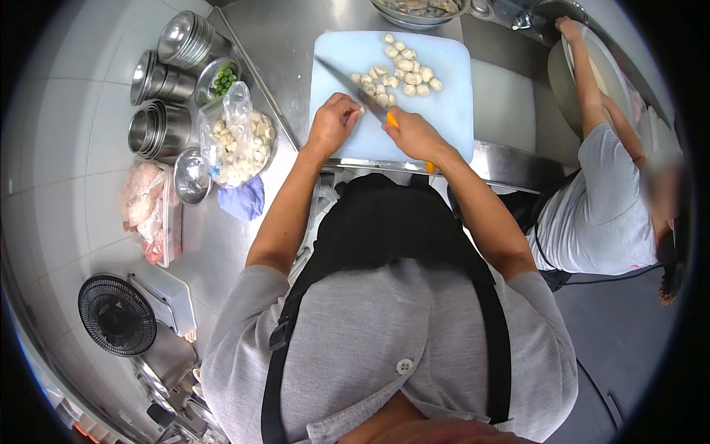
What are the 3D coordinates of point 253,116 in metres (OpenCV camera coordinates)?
(-0.219, -0.246, 0.479)

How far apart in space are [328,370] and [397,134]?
377mm

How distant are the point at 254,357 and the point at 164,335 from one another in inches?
38.09

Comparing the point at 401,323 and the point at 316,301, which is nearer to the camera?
the point at 401,323

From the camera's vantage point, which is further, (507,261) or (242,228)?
(242,228)

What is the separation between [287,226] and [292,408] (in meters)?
0.32

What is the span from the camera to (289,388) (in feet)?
0.39

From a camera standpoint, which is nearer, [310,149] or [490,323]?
[490,323]

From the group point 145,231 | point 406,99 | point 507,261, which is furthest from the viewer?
point 145,231

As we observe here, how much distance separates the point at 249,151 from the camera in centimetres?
48.9

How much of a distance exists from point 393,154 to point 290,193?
0.811ft

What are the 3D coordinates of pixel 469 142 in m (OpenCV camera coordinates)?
(0.293, -0.179, 0.452)

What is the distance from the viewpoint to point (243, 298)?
0.854ft

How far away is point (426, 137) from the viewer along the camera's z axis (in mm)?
339

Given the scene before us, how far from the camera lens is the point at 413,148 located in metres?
0.35

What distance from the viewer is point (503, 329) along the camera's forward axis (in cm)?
14.7

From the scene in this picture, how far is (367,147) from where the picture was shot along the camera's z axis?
0.49 m

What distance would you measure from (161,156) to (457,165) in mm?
856

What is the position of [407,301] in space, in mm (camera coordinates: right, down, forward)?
(53, 69, 176)

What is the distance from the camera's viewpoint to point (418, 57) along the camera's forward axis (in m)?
0.41

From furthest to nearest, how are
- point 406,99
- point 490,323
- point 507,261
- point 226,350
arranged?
point 406,99 > point 507,261 > point 226,350 > point 490,323

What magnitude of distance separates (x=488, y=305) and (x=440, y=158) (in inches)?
9.58

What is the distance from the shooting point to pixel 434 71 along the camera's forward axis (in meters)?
0.42
